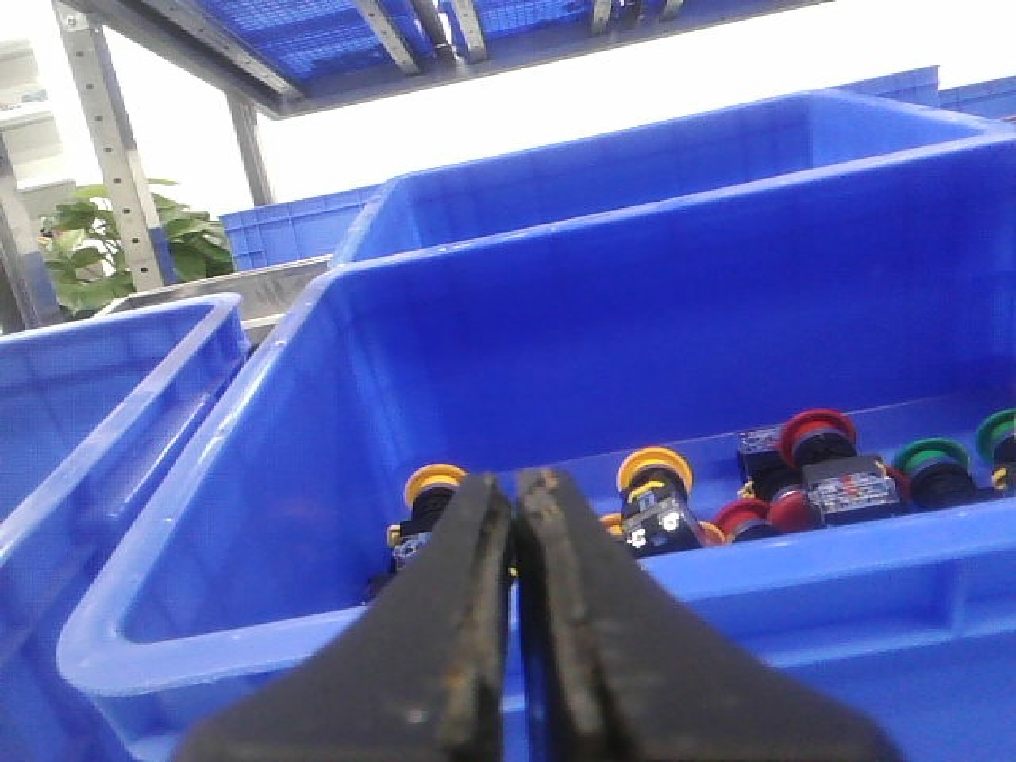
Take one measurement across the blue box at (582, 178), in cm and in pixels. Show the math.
Real span ≈ 43.3 cm
Edges: (357, 218), (951, 114)
Span in the image = √((951 - 357)² + (218 - 114)²) = 603 px
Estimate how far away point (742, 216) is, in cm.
45.4
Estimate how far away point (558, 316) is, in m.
0.48
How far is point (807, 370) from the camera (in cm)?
49.4
